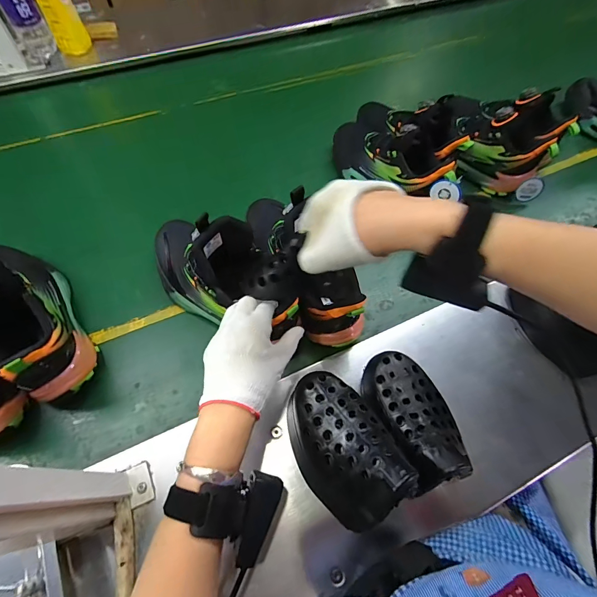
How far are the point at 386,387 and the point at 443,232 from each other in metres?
0.21

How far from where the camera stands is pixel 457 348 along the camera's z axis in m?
0.49

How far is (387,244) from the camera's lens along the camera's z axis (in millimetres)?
261

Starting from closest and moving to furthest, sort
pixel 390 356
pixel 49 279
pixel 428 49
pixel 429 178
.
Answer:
pixel 390 356 → pixel 49 279 → pixel 429 178 → pixel 428 49

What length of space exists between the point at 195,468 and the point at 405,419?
0.21m

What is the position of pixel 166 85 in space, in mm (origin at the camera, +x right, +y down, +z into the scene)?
(-343, -552, 897)

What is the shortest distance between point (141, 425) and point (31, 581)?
165mm

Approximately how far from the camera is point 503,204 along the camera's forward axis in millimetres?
671

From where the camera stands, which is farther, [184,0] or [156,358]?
[184,0]

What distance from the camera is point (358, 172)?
630mm

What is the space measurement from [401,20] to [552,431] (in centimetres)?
104.7

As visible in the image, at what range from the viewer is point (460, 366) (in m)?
0.48

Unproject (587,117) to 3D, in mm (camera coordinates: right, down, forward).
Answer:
(637, -400, 763)

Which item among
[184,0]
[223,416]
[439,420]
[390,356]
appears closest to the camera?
[223,416]

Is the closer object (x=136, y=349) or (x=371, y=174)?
(x=136, y=349)

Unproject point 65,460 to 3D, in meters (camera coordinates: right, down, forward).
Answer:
(-0.281, 0.196, 0.419)

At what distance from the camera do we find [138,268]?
57.2 centimetres

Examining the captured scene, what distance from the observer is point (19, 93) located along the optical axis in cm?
74.3

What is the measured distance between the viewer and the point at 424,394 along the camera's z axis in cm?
38.5

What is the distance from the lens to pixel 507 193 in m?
0.65

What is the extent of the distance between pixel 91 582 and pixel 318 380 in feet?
1.03

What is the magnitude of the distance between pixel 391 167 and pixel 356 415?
1.389 ft

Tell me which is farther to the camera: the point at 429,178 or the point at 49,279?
the point at 429,178
